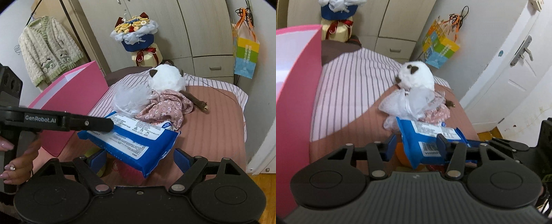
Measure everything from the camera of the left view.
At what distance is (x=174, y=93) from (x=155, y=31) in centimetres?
58.1

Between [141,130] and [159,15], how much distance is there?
0.869m

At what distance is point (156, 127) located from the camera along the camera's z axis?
155 millimetres

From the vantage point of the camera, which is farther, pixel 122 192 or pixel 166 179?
pixel 166 179

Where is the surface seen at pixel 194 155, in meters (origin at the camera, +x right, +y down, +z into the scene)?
(0.076, 0.048, 0.164)

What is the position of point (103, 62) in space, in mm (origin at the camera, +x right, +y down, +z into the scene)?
(-362, -602, 1175)

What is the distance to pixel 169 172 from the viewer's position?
0.518 feet

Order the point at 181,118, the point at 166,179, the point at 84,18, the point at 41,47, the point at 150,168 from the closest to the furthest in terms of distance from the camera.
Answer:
the point at 150,168, the point at 166,179, the point at 181,118, the point at 41,47, the point at 84,18

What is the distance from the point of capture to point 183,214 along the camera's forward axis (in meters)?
0.038

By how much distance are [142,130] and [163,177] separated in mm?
69

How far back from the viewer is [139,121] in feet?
0.583

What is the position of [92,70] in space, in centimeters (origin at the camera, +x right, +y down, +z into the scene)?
(-13.9, -15.0, 33.8)

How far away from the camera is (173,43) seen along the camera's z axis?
0.764m

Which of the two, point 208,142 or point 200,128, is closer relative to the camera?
point 208,142

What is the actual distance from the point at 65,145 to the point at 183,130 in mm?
265

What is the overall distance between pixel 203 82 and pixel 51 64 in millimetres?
1113

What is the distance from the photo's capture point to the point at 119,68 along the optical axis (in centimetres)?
101.9

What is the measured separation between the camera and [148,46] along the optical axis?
644 mm

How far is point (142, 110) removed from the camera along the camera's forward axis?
0.202 m

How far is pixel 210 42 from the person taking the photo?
0.668 meters

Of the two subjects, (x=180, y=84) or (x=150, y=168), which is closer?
(x=150, y=168)

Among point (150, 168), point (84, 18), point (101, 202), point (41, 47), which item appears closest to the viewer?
point (101, 202)
